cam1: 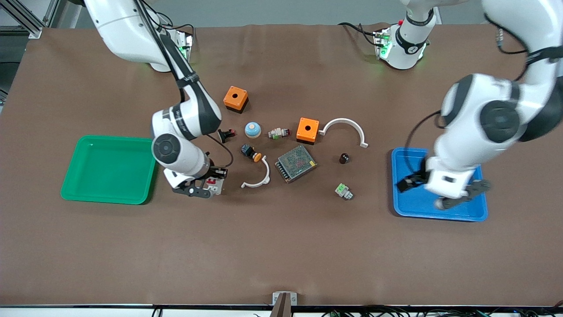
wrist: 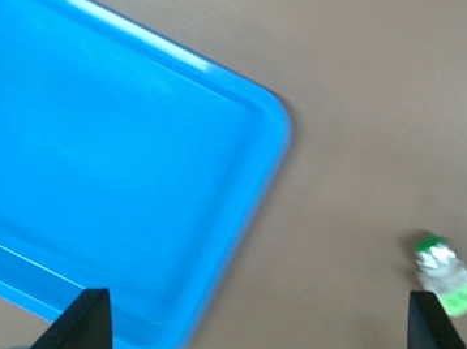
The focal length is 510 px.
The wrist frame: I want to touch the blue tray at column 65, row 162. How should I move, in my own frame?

0.190 metres left, 0.007 metres up, 0.283 metres forward

